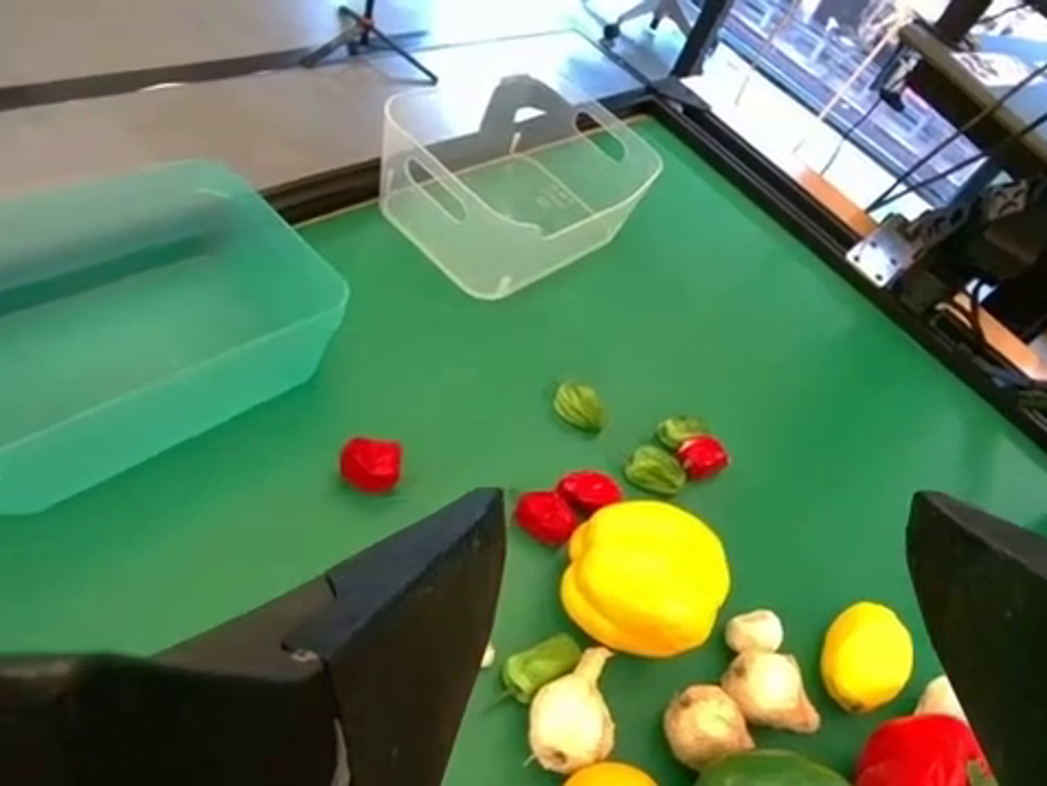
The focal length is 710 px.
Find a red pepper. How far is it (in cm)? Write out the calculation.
Location: (374, 457)
Endpoints: (341, 465), (400, 465)
Apparent size = 400 - 341 = 59 px
Actual size ≈ 3.1 cm
Depth = focal length · actual size / apparent size = 710 · 3.1 / 59 = 37.3 cm
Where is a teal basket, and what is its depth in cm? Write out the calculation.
Location: (128, 304)
Endpoints: (93, 183), (150, 458)
Apparent size = √((150 - 93)² + (458 - 183)²) = 281 px
Actual size ≈ 14.3 cm
Depth = focal length · actual size / apparent size = 710 · 14.3 / 281 = 36.1 cm
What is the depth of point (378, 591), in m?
0.071
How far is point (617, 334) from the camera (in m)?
0.552
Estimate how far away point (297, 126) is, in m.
1.887
